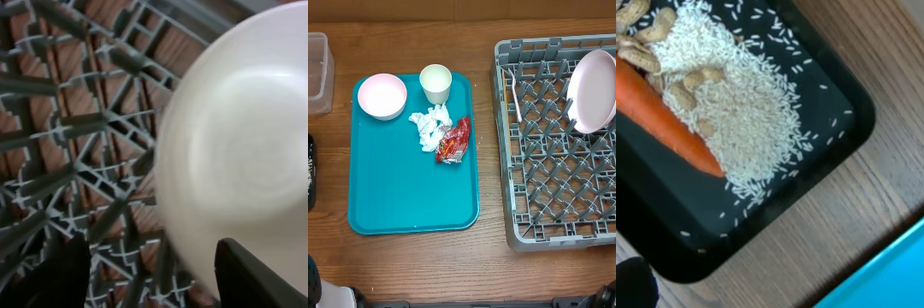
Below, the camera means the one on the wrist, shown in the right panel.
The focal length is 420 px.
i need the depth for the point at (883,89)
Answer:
12 inches
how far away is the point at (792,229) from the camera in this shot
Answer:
13 inches
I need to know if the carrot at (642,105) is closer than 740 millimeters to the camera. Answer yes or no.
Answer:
Yes
